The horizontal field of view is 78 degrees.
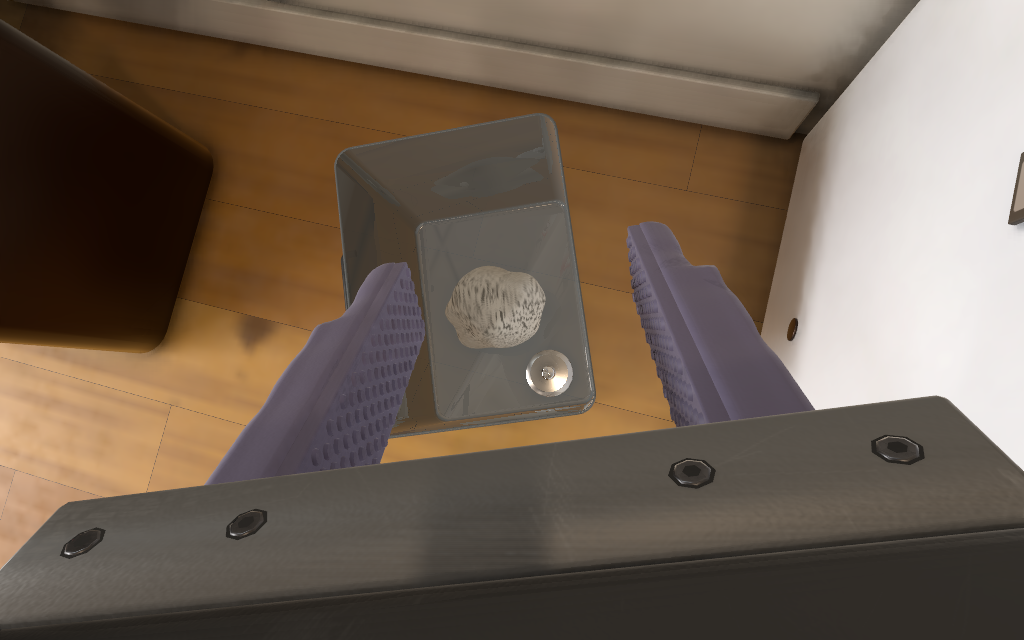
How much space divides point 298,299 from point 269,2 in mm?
429

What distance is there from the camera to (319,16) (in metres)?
0.89

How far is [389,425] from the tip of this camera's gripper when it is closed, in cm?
6.1

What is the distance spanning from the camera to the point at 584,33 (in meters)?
0.79

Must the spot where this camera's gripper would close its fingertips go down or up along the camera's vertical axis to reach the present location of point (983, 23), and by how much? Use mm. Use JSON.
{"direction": "up", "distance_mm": 187}

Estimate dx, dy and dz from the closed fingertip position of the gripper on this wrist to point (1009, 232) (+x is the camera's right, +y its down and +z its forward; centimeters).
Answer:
(26.3, -3.6, 15.3)

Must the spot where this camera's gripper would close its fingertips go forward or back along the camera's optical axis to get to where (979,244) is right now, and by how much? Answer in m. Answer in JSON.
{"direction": "forward", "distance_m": 0.179}

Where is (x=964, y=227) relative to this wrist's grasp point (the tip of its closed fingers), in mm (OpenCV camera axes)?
(273, -45, 200)

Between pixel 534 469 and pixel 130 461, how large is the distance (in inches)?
43.90

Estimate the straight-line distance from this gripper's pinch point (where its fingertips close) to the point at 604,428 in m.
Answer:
0.75

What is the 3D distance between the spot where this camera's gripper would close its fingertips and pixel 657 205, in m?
0.79

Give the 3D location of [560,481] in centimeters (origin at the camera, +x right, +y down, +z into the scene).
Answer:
(0.5, 1.8, 7.0)

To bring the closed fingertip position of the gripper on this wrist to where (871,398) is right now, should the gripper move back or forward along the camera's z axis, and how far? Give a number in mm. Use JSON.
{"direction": "forward", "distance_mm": 273}

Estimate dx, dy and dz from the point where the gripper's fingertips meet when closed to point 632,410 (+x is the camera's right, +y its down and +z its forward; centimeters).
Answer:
(16.8, 14.0, 71.4)

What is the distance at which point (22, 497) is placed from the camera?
1008 millimetres

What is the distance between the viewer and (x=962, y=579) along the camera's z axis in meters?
0.05

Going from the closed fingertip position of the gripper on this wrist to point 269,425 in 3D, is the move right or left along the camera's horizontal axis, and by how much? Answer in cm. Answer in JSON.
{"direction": "left", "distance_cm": 4.6}

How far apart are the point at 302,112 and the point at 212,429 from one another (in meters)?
0.52

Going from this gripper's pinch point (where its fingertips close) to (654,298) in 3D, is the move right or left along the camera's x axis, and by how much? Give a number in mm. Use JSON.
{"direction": "right", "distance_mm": 28}

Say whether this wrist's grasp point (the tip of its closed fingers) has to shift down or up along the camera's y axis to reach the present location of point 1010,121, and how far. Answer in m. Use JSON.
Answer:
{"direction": "up", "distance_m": 0.102}
